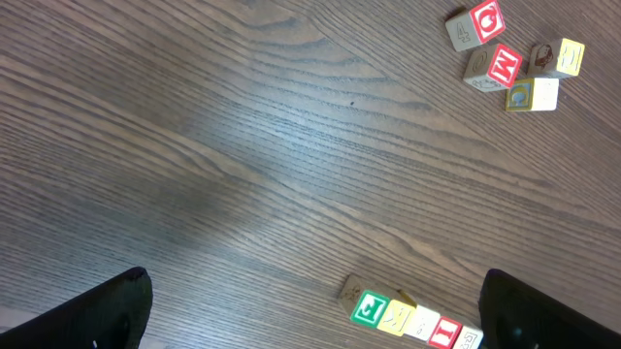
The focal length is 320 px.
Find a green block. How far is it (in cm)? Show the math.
Position in the image: (372, 305)
Edge pixels: (362, 324), (377, 293)
Span in the image = sqrt((377 - 362)^2 + (324 - 293)^2) = 34 px
Actual span: about 2.9 cm
Depth = focal length * actual span / span in the image = 320 * 2.9 / 34 = 27.3 cm
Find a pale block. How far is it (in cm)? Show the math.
Position in the image: (492, 69)
Edge pixels: (471, 58), (515, 78)
Span in the image = sqrt((515 - 471)^2 + (78 - 58)^2) = 48 px
Actual span: about 4.2 cm
Depth = focal length * actual span / span in the image = 320 * 4.2 / 48 = 28.0 cm
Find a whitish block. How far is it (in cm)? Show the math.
Position in the image: (557, 56)
Edge pixels: (555, 78), (556, 40)
Span in the image = sqrt((556 - 555)^2 + (78 - 40)^2) = 38 px
Actual span: about 3.5 cm
Depth = focal length * actual span / span in the image = 320 * 3.5 / 38 = 29.5 cm
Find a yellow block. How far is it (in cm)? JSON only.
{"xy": [400, 311], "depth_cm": 28.1}
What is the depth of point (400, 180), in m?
0.297
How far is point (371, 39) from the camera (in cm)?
26.9
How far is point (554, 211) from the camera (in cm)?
36.3
